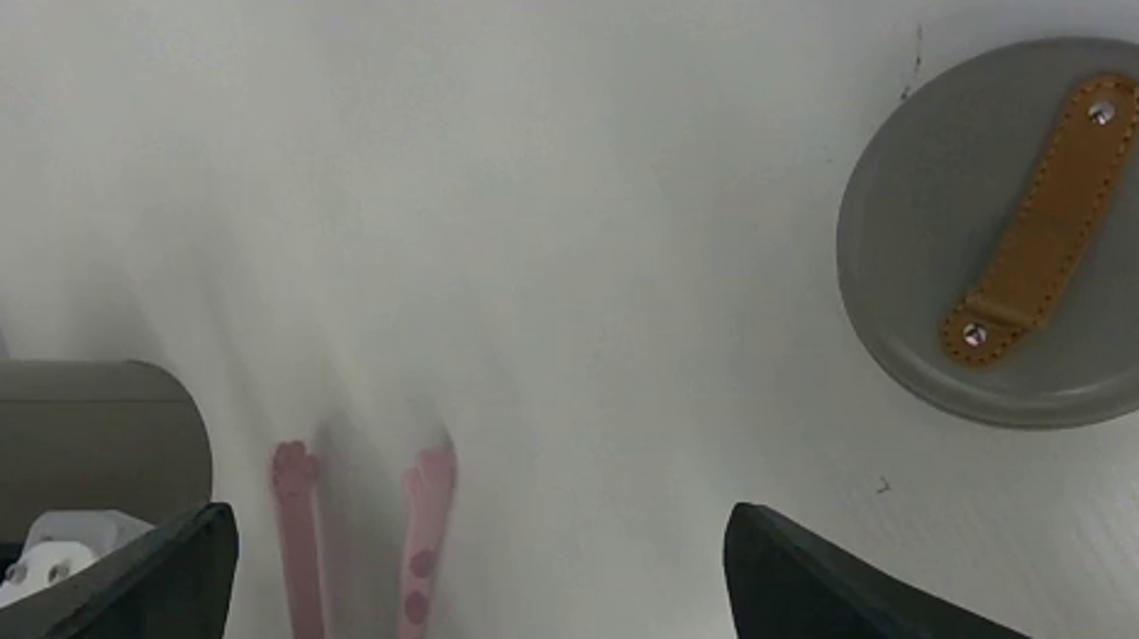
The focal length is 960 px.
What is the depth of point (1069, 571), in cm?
27.4
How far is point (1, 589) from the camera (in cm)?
26.6
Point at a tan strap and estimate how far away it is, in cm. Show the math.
Location: (1032, 264)
Endpoints: (972, 364), (1131, 78)
Apparent size = sqrt((1131 - 972)^2 + (364 - 78)^2) = 327 px
Physical size ≈ 8.2 cm
Distance from the camera = focal length * physical size / apparent size = 960 * 8.2 / 327 = 24.1 cm
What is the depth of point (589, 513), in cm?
34.8
